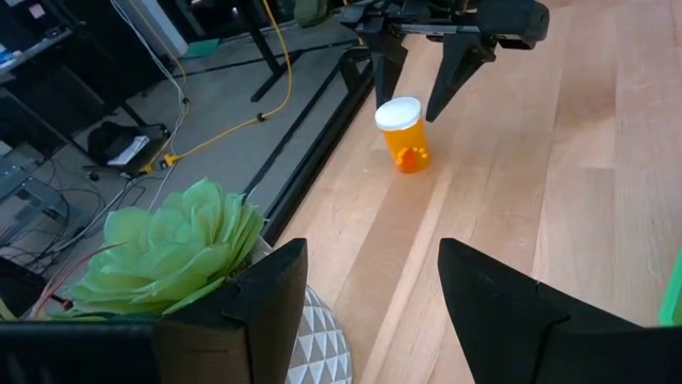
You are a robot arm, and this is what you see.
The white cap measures 4.4 centimetres across.
